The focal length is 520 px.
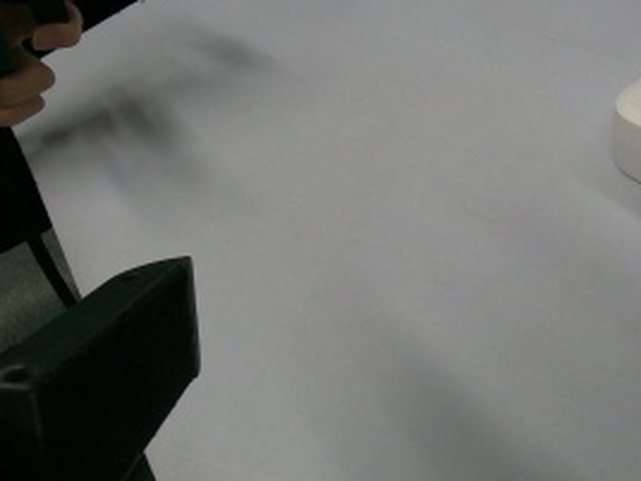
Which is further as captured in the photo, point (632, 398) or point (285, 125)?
point (285, 125)

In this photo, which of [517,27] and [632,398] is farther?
[517,27]

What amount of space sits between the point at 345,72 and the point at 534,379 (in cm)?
21.3

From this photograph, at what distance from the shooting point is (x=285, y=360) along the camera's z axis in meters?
0.197

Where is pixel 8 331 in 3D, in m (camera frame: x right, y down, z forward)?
(-0.801, 0.236, 1.470)

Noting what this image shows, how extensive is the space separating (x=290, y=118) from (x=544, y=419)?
0.694 ft

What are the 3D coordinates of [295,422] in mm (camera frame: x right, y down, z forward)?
(-8, 62, 180)

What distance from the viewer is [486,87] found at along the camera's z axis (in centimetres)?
24.5

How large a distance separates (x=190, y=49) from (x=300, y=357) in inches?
12.09

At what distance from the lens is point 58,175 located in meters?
0.367

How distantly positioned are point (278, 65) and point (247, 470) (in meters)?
0.252

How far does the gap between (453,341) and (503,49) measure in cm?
16.7

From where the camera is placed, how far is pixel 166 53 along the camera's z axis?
0.428 meters

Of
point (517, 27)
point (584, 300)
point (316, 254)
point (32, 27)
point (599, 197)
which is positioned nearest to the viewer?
point (584, 300)

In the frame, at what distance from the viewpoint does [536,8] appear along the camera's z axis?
0.882 ft

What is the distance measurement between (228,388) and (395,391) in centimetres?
6.6

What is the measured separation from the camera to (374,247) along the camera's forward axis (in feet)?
0.697

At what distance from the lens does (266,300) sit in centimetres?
22.0

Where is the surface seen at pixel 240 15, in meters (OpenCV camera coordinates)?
(-0.062, -0.178, 0.420)

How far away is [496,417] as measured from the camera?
151 mm

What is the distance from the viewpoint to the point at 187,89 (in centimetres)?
37.2

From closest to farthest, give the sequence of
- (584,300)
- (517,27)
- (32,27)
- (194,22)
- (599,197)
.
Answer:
(584,300) → (599,197) → (517,27) → (32,27) → (194,22)

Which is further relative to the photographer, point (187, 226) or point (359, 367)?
point (187, 226)
